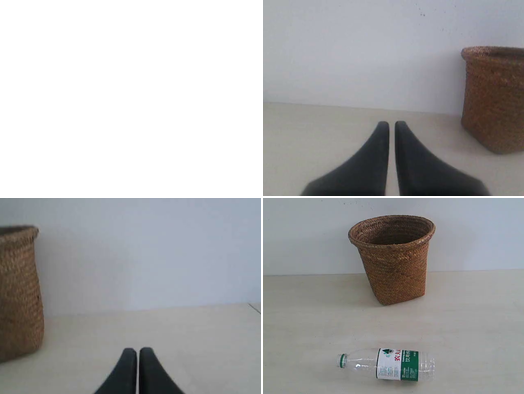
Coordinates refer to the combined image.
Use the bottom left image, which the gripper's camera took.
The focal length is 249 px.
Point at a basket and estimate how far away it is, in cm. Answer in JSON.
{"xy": [7, 293], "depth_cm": 45.2}
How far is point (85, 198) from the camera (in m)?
0.554
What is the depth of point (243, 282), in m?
0.682
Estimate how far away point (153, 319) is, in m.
0.647
